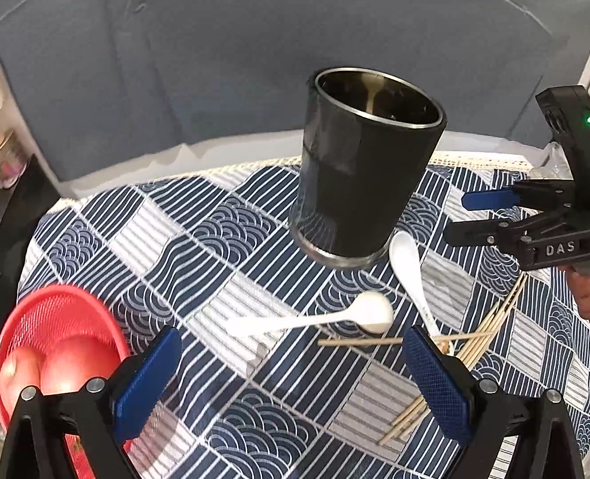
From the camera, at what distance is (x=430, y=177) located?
1.223 feet

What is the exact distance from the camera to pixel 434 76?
13.52 inches

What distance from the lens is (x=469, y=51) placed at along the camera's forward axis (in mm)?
299

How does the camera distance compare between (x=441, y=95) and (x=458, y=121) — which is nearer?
(x=441, y=95)

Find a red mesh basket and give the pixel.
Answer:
(51, 340)

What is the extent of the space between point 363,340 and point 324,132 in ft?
0.567

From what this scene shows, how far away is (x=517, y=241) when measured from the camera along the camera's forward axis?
124 millimetres

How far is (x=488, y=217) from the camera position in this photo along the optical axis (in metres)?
0.342

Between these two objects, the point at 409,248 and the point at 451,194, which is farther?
the point at 451,194

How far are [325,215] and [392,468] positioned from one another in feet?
0.756

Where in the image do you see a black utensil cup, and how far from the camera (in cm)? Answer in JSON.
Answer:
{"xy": [359, 175], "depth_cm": 18.5}

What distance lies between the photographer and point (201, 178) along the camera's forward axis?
331 mm

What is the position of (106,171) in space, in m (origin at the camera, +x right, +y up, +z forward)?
(-0.292, 0.110, 0.349)

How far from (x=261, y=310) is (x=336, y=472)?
160 millimetres

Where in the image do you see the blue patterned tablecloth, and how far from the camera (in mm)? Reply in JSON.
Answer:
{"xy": [273, 406], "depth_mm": 191}

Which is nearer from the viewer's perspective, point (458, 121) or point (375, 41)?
point (375, 41)

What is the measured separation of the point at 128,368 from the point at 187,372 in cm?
14.7

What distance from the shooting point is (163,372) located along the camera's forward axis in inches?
3.41

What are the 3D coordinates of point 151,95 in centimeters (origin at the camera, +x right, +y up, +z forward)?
(-18.3, 18.7, 28.5)

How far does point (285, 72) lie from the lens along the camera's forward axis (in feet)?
1.022
